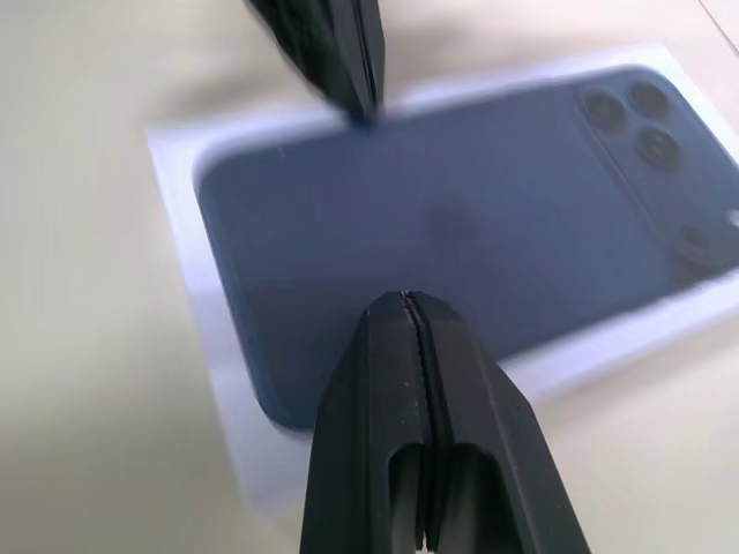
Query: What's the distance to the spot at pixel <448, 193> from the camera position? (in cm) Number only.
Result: 11.4
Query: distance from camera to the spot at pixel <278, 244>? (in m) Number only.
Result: 0.103
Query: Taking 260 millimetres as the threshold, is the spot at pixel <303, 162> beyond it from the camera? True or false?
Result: false
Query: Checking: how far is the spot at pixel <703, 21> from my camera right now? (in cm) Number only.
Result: 20.7
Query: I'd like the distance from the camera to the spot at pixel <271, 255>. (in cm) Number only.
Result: 10.2
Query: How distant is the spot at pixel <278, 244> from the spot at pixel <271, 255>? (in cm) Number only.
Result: 0.3
